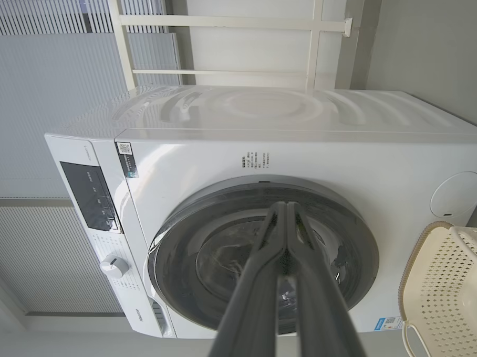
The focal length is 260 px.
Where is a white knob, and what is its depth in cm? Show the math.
Location: (115, 267)
Edge pixels: (105, 257), (123, 275)
Size in pixels = sqrt((123 - 105)^2 + (275 - 257)^2) = 25 px
True size ≈ 4.9 cm
Distance from the camera = focal length * true size / size in pixels = 260 * 4.9 / 25 = 51.0 cm
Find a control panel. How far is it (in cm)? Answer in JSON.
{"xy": [92, 194], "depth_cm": 42.9}
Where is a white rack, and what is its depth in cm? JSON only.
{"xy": [237, 22], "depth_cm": 78.2}
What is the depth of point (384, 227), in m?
0.487
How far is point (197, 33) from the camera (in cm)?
88.7
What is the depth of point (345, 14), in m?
0.903
